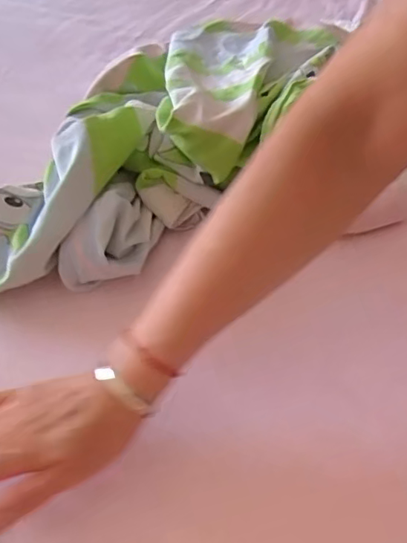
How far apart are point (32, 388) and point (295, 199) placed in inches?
8.94

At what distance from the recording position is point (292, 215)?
31.8 cm

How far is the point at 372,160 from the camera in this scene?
0.30 metres

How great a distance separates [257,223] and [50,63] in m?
0.58

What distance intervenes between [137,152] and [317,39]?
1.127 feet

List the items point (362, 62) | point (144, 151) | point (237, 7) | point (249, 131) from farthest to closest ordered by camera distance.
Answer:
1. point (237, 7)
2. point (144, 151)
3. point (249, 131)
4. point (362, 62)

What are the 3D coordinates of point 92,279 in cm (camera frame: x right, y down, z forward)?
(-10.1, 0.9, 49.9)

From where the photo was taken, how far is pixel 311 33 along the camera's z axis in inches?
28.74

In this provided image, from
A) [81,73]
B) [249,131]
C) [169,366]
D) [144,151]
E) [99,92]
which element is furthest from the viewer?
[81,73]

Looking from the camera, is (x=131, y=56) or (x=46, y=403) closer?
(x=46, y=403)

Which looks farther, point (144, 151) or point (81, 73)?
point (81, 73)

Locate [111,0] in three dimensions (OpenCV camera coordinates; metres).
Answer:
(-0.141, -0.422, 0.871)

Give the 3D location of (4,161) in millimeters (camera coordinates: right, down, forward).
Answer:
(-223, -123, 631)

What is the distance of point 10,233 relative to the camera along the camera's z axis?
0.52m

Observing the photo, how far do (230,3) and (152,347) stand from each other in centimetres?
74.4

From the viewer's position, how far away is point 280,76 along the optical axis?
562 millimetres

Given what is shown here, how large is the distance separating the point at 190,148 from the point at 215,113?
1.59 inches

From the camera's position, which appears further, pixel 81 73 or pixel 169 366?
pixel 81 73

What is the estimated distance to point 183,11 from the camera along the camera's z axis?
0.87 m

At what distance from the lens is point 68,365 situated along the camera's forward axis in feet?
1.50

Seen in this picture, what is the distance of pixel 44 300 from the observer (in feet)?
1.63

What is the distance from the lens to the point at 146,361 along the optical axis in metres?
0.35

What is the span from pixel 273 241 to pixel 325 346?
193 mm
